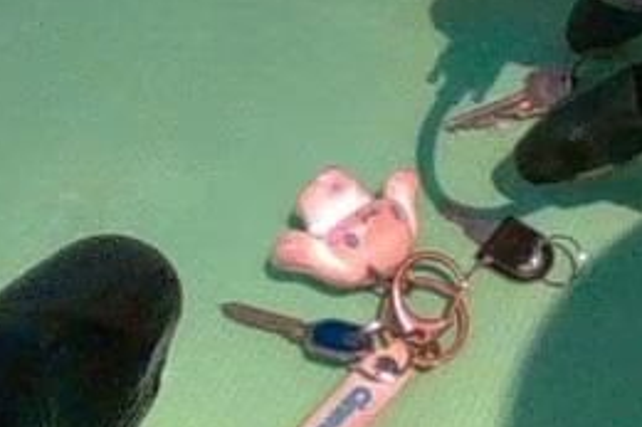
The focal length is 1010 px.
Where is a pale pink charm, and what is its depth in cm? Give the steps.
Position in the image: (356, 238)
Edge pixels: (303, 224), (417, 229)
Size in pixels = sqrt((417 - 303)**2 + (229 - 224)**2) = 114 px
Real size ~ 3.3 cm
Depth = focal length * real size / size in pixels = 1010 * 3.3 / 114 = 29.2 cm
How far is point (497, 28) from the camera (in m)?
0.36
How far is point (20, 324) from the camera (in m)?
0.08
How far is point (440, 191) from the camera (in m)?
0.32
